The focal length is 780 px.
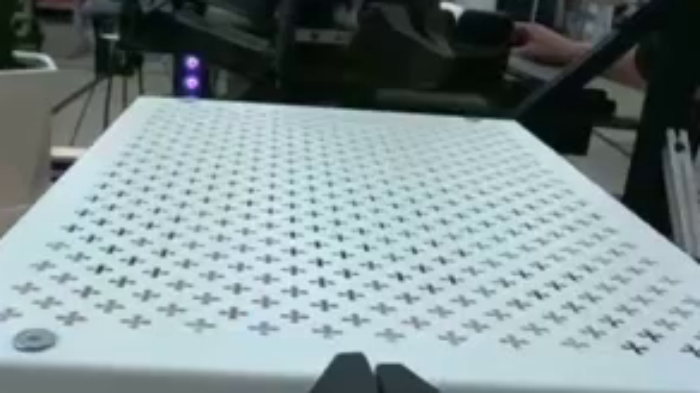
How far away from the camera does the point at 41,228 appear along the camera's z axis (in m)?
0.24

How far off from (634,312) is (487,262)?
4.6 centimetres

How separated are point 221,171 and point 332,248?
0.09m

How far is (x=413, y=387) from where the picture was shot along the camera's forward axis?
9.4 cm

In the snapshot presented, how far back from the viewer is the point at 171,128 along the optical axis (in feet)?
1.22

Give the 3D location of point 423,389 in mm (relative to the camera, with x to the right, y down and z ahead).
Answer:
(9, 24, 94)

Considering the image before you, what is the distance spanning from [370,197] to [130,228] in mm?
93

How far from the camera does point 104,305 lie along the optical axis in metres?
0.20

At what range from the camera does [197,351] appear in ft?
0.61

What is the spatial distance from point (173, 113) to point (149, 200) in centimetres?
12.9

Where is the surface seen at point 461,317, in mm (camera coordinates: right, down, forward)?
(31, 34, 216)

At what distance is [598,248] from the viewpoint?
271mm

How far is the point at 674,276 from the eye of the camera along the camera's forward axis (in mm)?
252

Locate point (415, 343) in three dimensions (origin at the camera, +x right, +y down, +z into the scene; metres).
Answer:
(0.017, 0.038, 0.198)

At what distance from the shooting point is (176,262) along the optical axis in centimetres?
23.1

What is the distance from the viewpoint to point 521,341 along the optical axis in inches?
8.07
